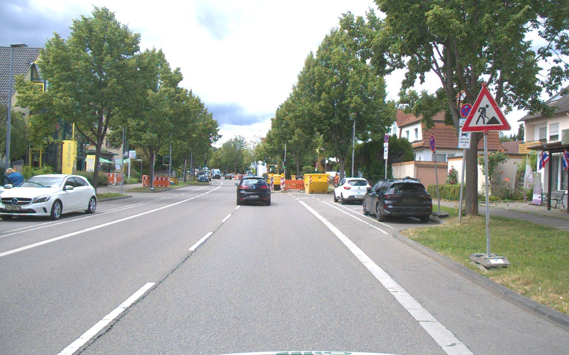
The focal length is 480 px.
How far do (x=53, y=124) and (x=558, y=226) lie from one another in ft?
83.0

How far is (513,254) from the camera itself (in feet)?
30.3

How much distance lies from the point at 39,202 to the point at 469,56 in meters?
13.6

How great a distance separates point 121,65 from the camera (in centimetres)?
2605

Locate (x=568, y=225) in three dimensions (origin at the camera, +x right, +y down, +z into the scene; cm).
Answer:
(830, 144, 1425)

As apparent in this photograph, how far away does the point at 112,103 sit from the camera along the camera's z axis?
26.1 meters

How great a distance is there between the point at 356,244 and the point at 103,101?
2024cm

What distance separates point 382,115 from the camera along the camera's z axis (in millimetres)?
40261

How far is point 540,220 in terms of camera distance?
51.3 ft

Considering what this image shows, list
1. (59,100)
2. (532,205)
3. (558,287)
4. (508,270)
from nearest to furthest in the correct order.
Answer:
(558,287) → (508,270) → (532,205) → (59,100)

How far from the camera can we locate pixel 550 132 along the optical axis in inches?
1484

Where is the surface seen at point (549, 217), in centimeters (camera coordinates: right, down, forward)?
(907, 142, 1666)

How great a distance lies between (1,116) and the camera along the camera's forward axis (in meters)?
24.2

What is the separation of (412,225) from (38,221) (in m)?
11.9

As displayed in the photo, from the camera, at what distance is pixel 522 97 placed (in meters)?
17.1

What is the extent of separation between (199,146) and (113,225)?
5344cm

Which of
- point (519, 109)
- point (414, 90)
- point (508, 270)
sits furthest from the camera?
point (414, 90)

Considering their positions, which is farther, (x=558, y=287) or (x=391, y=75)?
(x=391, y=75)

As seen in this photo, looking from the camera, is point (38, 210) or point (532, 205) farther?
point (532, 205)

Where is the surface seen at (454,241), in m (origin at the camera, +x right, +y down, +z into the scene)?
(3.69, 1.43, 10.72)

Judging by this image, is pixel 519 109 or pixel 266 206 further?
pixel 266 206

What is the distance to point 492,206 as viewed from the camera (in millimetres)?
21995

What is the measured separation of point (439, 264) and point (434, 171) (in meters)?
30.2
